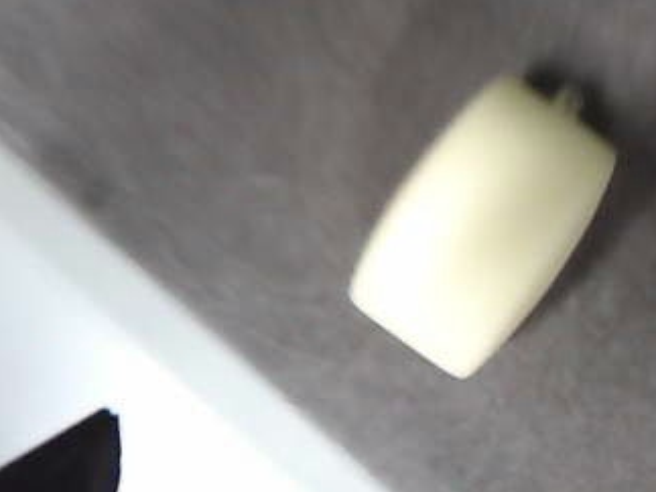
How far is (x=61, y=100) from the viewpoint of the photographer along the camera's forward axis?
10.32 inches

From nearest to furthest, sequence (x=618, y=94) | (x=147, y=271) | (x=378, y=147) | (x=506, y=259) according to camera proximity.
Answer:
(x=506, y=259), (x=618, y=94), (x=378, y=147), (x=147, y=271)

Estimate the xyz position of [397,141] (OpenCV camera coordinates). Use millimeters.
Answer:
(17, -26, 229)

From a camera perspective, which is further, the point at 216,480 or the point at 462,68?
the point at 216,480

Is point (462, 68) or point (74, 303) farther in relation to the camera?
point (74, 303)

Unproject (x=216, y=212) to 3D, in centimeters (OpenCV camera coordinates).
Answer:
(-3.0, -0.9, 24.9)

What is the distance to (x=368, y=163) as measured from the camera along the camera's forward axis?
9.15 inches

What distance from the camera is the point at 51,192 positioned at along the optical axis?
267 mm

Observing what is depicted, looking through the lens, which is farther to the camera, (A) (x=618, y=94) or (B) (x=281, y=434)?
(B) (x=281, y=434)

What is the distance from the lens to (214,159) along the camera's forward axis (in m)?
0.248

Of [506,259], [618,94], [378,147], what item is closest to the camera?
[506,259]

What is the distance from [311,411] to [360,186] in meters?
0.062

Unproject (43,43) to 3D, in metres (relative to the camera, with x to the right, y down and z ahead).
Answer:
(-0.079, -0.057, 0.262)

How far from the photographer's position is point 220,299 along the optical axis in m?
0.252

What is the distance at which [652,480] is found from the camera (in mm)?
216

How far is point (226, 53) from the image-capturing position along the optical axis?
0.243 meters

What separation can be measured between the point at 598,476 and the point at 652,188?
7.2 centimetres

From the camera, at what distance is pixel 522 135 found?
18.6cm

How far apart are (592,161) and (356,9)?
0.075 meters

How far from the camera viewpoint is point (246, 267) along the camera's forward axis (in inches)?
9.77

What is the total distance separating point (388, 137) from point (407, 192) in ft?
0.140

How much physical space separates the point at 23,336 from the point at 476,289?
0.150m
